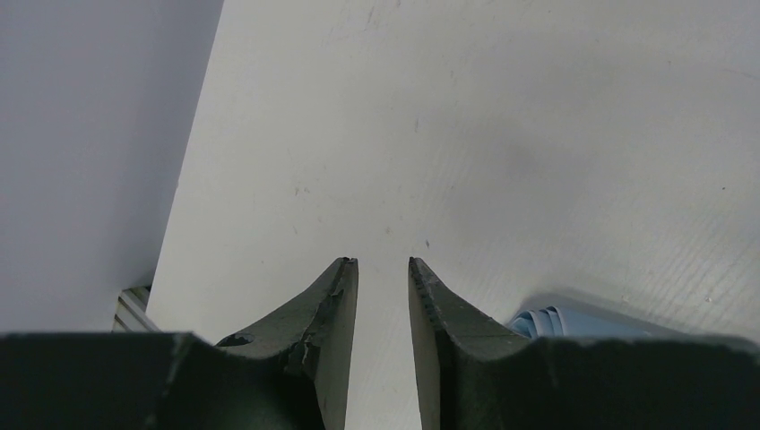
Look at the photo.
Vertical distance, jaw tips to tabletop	0.148 m
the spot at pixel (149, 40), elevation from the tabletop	0.036 m
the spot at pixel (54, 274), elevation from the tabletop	0.086 m
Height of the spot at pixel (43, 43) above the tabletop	0.124 m
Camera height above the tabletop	0.279 m
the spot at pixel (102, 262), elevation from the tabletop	0.036 m
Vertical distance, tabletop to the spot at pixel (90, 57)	0.087 m
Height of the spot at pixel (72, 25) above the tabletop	0.105 m
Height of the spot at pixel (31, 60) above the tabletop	0.130 m
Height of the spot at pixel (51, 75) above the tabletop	0.115 m
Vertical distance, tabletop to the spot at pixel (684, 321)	0.000 m
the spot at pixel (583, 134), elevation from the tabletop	0.000 m
